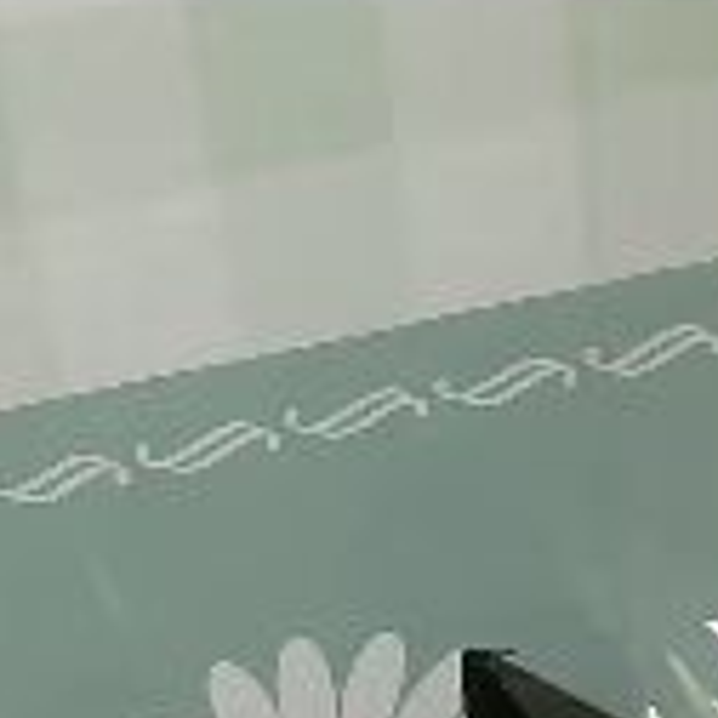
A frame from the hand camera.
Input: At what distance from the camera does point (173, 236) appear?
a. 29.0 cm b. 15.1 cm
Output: a.
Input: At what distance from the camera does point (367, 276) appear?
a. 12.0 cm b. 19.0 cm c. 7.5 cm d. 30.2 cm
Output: d.
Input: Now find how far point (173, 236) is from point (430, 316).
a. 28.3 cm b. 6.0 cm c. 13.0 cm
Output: b.
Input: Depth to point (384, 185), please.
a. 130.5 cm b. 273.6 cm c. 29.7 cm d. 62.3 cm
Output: c.
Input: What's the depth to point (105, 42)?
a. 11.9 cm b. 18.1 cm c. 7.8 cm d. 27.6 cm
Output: d.
